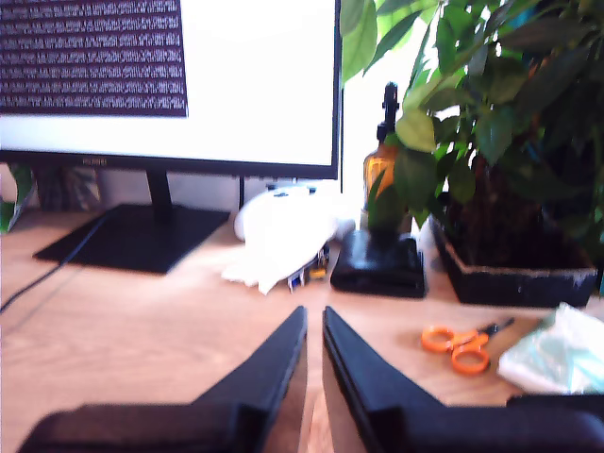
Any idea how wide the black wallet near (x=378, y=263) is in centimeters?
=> 8.8 cm
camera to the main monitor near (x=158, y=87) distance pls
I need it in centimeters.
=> 44.0 cm
